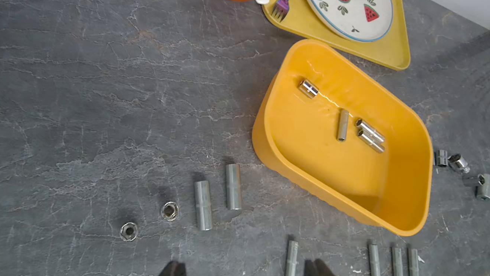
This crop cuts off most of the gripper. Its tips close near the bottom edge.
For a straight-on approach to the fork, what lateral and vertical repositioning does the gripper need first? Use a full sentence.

The lateral and vertical move bringing the gripper in line with the fork is 5.5 cm right and 6.7 cm up.

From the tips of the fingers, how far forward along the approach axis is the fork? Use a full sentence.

Looking down the gripper's axis, the fingertips are behind the fork by 35.1 cm.

